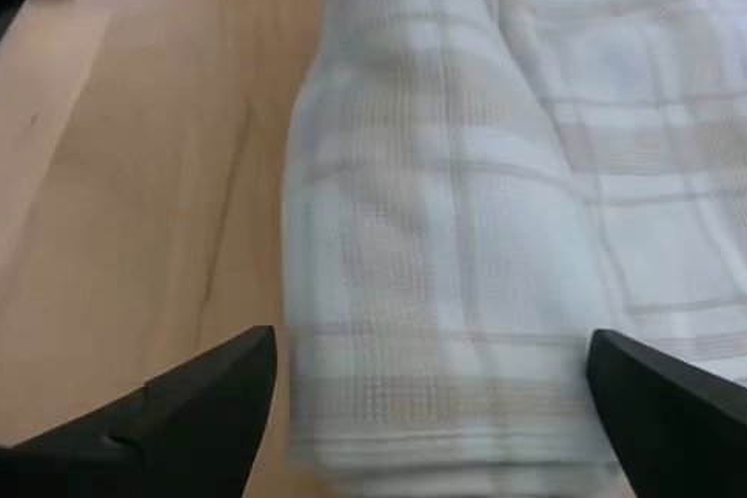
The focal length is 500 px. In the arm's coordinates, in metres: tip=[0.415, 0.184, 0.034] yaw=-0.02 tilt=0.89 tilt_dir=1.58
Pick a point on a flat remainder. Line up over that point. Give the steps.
Flat remainder: pixel (696, 150)
Spot straight below the gripper: (436, 345)
Gap right in the image ≈ 0.100 m
Gap up in the image ≈ 0.087 m
Image right, in the arm's axes = (cos(yaw), sin(yaw)) = (cos(-0.02), sin(-0.02)) = (1.000, -0.020)
Image up, in the arm's axes = (-sin(yaw), cos(yaw)) = (0.020, 1.000)
Move = gap right × image right + gap up × image up = 0.100 × (1.000, -0.020) + 0.087 × (0.020, 1.000) = (0.102, 0.085) m
New position = tip + move = (0.415, 0.184) + (0.102, 0.085) = (0.517, 0.269) m
Distance to move = √(0.102² + 0.085²) = 0.133 m
Lined up already (within 0.02 m)? 0.133 ≥ 0.02, so no
